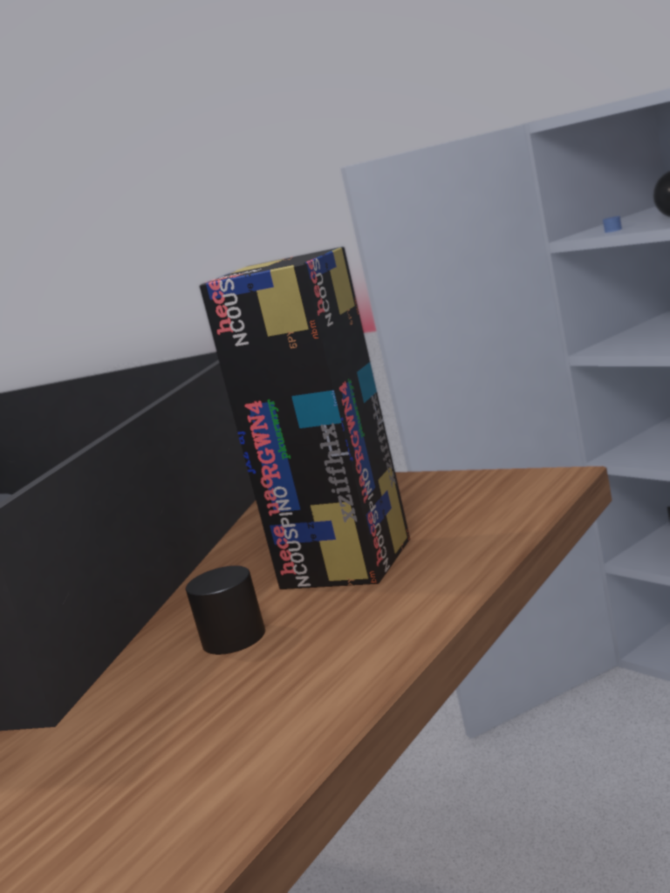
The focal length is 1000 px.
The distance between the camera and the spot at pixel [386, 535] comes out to six hundred thirty-two millimetres.
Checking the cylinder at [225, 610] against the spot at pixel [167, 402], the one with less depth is the cylinder at [225, 610].
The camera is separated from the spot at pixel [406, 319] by one thousand four hundred thirty-four millimetres.
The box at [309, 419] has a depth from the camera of five hundred ninety-four millimetres.
